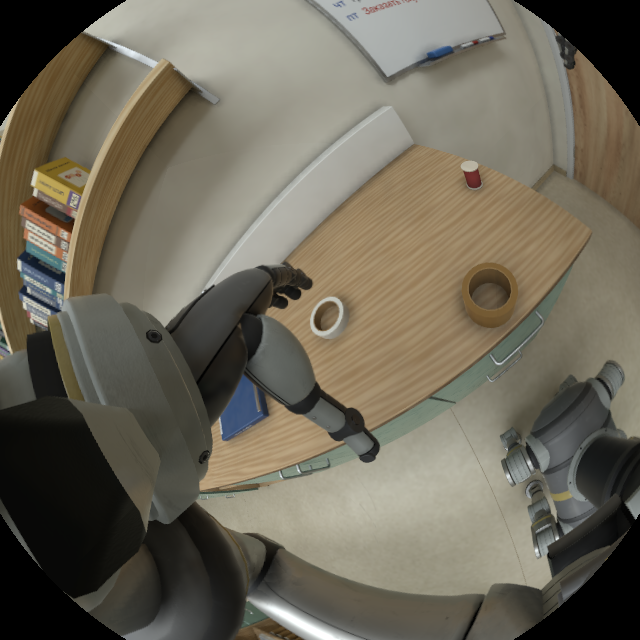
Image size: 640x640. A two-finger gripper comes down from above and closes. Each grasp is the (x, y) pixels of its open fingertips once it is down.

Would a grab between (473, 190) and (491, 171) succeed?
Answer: No

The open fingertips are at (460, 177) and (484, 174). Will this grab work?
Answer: Yes

